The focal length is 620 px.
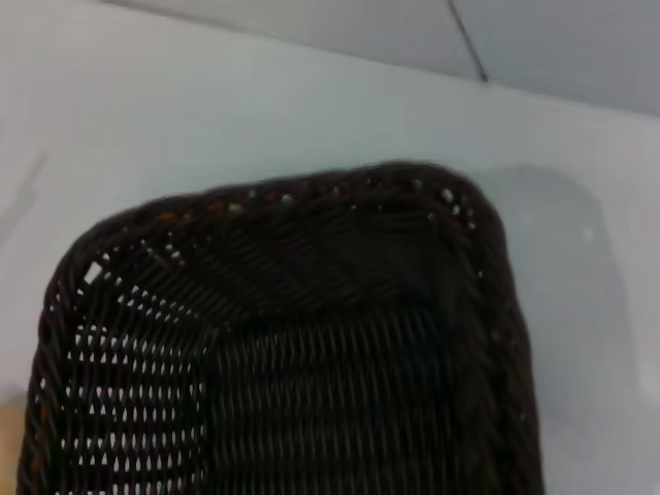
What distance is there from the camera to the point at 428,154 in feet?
1.19

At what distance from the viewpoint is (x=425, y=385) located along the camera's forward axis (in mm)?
324

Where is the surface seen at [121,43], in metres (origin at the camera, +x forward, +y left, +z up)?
(0.489, 0.167, 0.159)

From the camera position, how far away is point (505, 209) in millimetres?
343

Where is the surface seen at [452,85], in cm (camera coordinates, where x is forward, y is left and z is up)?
(37.1, -6.8, 9.7)

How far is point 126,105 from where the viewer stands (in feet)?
1.54

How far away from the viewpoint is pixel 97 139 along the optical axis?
18.69 inches

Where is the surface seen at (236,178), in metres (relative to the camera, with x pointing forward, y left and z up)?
(0.412, 0.066, 0.046)

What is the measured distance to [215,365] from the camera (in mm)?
374

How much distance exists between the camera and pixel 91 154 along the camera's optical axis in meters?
0.47

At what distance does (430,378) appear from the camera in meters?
0.32

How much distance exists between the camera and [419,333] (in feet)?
1.09
